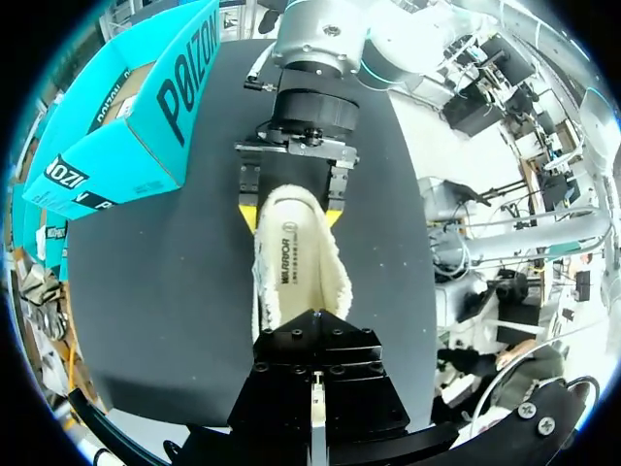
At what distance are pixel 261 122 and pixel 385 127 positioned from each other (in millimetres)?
233

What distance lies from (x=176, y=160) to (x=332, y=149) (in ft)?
0.64

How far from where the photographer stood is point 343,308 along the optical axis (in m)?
0.17

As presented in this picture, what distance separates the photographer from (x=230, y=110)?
26.1cm

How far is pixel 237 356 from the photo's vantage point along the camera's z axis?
21.9 cm

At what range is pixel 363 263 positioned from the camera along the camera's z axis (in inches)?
11.12

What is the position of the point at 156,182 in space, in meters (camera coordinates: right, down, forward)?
(-0.198, -0.070, 0.190)

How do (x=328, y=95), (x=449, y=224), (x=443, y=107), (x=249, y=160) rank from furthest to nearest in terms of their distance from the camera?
(x=443, y=107) > (x=449, y=224) > (x=249, y=160) > (x=328, y=95)

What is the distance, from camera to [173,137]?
0.587ft

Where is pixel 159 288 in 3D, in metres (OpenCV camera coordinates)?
(-0.204, 0.065, 0.204)

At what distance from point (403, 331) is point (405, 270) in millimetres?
101

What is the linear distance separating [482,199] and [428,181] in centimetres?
33.3

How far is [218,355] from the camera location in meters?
0.21

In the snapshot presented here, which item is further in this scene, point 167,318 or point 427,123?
point 427,123

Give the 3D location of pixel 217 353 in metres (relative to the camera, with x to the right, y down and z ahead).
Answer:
(-0.127, 0.149, 0.213)

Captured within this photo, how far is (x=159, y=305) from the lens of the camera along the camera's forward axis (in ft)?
0.66

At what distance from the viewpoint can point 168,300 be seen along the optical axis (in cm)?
20.6

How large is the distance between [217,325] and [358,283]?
0.20m

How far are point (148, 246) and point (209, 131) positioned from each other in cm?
18.7

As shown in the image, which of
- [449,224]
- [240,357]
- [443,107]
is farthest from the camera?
[443,107]

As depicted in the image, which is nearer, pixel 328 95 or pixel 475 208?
pixel 328 95

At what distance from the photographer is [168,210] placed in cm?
22.0

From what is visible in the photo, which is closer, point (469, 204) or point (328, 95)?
point (328, 95)
